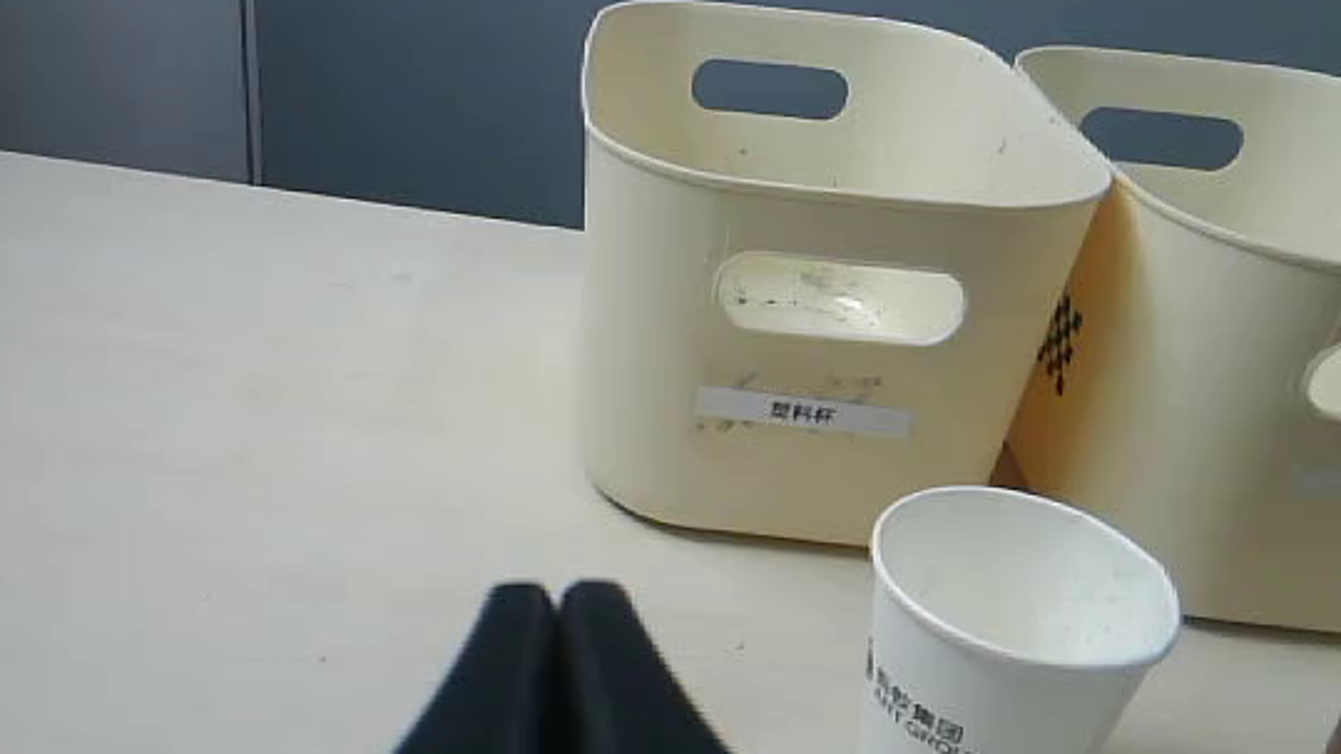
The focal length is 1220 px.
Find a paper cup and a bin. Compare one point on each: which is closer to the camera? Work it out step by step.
Paper cup: pixel (1006, 680), depth ≈ 30.9 cm
Bin: pixel (645, 332), depth ≈ 44.8 cm
Compare the depths: 30.9 < 44.8
Closer to the camera: paper cup
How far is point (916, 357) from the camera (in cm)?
44.2
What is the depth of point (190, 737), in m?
0.37
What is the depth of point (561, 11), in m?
1.01
